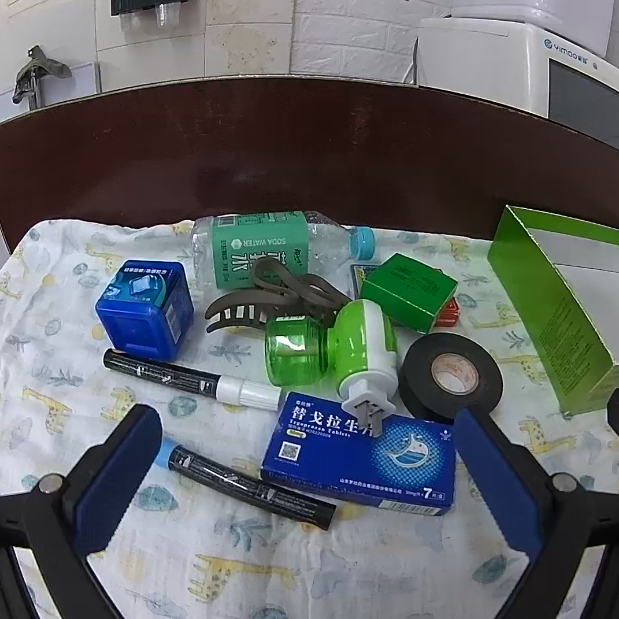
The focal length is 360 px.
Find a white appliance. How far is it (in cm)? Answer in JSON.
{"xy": [518, 65], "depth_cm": 27.6}
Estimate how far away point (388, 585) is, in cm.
13.9
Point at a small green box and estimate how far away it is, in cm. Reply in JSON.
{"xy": [409, 290], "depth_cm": 24.8}
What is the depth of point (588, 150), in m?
0.269
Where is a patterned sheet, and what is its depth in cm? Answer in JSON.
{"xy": [229, 590], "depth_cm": 13.2}
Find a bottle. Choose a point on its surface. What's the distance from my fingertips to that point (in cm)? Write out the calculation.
Where the fingertips would meet: pixel (312, 399), depth ~ 13.1 cm
Bottle: pixel (310, 243), depth ~ 27.2 cm
Forward = object depth - fingertip depth = 27.2 - 13.1 = 14.1 cm
Right of the fingertips ~ -0.2 cm
Down from the fingertips ~ -8.4 cm
Distance = sqrt(forward**2 + right**2 + down**2) = sqrt(14.1**2 + (-0.2)**2 + (-8.4)**2) = 16.4 cm
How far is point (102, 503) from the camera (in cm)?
6.4
